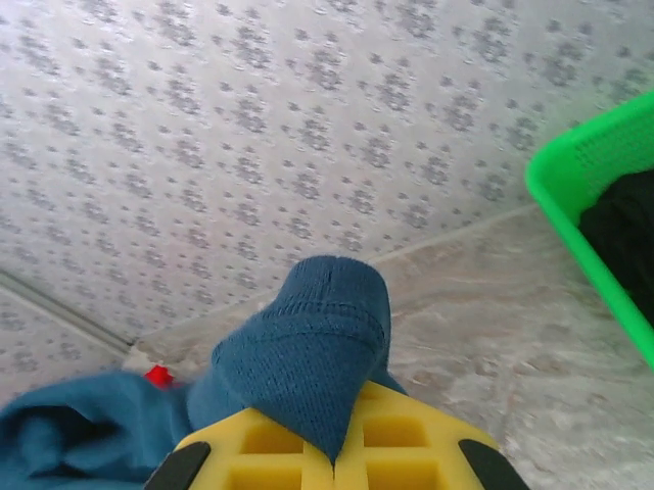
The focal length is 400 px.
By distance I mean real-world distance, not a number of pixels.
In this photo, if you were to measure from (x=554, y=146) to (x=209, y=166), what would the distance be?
45.0 cm

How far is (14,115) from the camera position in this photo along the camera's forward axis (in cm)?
54.4

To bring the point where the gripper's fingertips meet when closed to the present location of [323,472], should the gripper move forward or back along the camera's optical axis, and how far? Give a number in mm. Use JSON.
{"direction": "back", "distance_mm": 37}

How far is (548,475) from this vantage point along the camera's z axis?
13.80 inches

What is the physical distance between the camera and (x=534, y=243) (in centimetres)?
50.6

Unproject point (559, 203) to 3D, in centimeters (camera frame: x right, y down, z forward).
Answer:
(26.5, -4.8, 45.5)

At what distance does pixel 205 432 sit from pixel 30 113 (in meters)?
0.65

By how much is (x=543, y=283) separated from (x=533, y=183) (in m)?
0.12

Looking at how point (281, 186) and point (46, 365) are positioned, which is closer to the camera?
point (281, 186)

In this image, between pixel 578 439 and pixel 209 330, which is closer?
pixel 578 439

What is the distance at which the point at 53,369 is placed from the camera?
832 mm

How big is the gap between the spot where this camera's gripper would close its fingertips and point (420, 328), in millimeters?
451

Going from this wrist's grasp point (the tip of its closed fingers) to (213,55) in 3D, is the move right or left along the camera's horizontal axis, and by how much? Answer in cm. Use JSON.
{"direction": "left", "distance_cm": 13.6}

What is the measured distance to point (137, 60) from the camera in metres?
0.47

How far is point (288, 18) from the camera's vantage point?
428 millimetres

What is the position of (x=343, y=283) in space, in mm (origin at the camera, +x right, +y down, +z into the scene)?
(4, 9, 91)

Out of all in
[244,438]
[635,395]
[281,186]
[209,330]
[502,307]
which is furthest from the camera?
[209,330]

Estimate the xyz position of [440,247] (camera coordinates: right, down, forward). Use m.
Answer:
(0.167, 0.003, 0.591)

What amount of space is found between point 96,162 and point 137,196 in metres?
0.07

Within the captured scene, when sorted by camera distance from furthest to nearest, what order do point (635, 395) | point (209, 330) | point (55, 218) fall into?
1. point (209, 330)
2. point (55, 218)
3. point (635, 395)

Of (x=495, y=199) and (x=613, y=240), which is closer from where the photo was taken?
(x=613, y=240)

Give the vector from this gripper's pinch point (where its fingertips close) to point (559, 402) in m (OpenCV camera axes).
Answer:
(0.221, 0.116, 0.287)

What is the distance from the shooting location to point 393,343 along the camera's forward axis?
1.740 feet

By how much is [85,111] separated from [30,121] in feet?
0.30

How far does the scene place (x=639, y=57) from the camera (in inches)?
16.75

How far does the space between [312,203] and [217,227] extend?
6.81 inches

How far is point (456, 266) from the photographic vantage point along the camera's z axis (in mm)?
552
